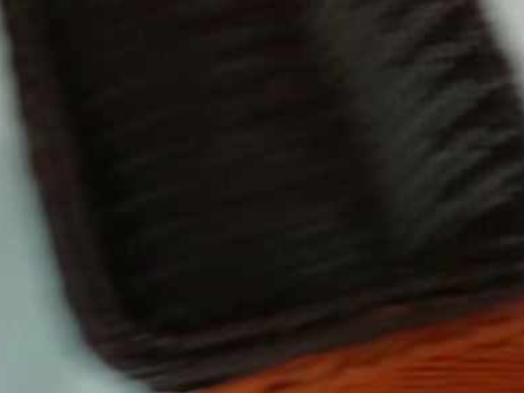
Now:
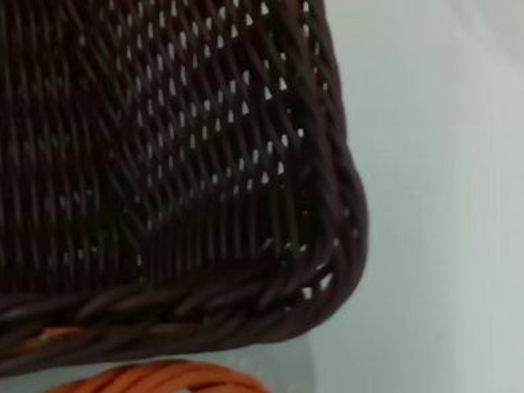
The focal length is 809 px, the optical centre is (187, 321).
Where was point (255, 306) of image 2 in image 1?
[515, 276]
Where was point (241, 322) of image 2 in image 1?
[506, 289]
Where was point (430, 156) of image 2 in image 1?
out of view
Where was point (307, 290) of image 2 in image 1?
out of view
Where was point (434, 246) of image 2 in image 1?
out of view
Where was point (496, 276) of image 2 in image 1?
out of view
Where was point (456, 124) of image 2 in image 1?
out of view
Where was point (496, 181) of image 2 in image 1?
out of view
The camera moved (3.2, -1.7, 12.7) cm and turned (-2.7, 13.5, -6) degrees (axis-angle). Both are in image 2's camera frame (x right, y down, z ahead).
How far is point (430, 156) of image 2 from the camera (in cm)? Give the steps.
Same point in image 1: out of view, so can't triangulate
Depth ≈ 33.7 cm
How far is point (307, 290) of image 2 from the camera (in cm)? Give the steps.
Same point in image 1: out of view, so can't triangulate
Depth ≈ 19.9 cm
